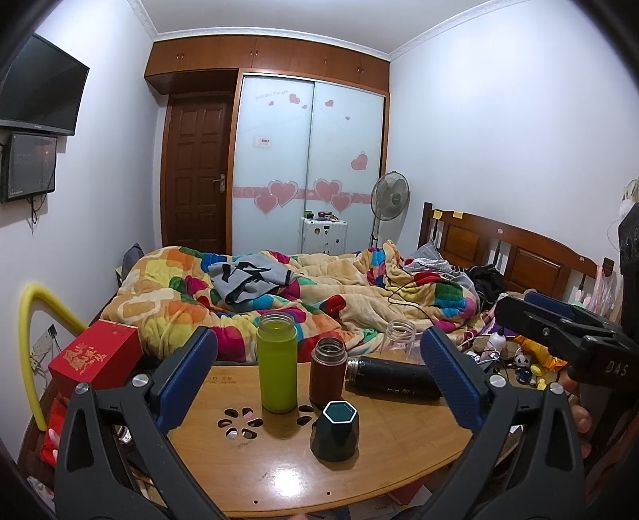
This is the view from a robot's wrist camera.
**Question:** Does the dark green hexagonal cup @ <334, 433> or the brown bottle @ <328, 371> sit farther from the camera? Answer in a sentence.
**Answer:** The brown bottle is deeper.

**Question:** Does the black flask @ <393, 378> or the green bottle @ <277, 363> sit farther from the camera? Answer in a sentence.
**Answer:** The black flask is deeper.

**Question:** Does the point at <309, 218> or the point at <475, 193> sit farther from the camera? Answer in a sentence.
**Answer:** The point at <309, 218> is deeper.

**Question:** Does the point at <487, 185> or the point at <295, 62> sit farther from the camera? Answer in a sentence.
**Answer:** The point at <295, 62> is deeper.

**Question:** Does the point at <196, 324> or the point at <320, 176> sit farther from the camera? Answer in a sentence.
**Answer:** The point at <320, 176> is deeper.

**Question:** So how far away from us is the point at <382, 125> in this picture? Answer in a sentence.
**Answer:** The camera is 7.3 feet from the point at <382, 125>.

